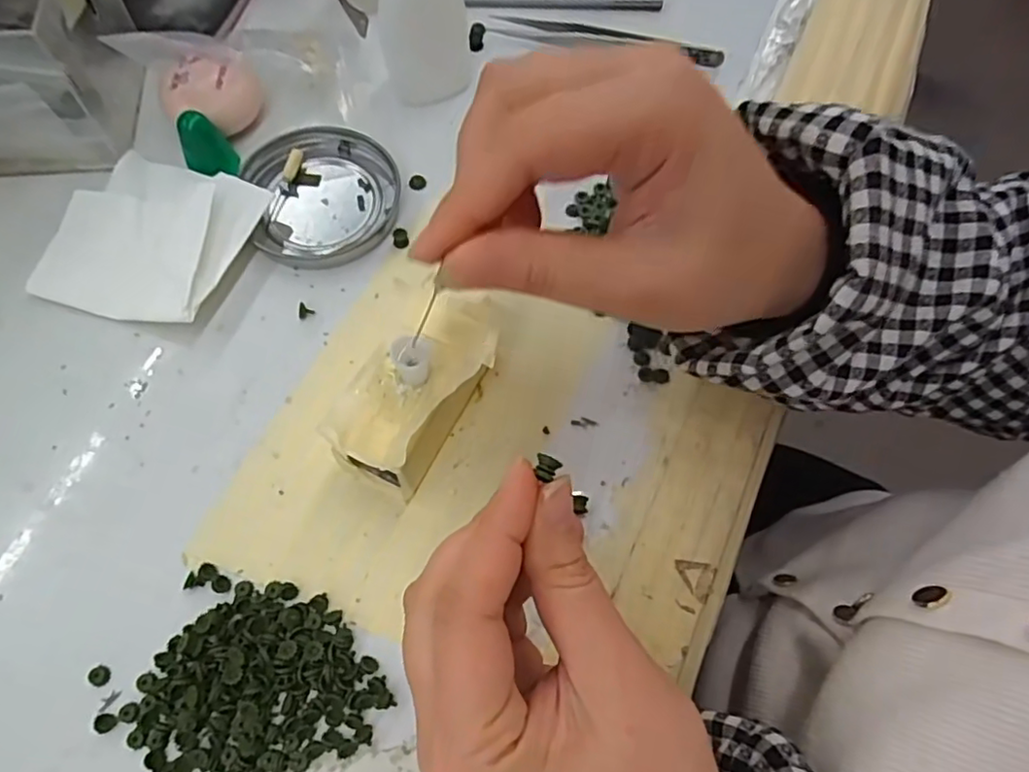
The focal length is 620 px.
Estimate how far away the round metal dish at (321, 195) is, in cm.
30.6
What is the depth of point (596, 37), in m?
0.339
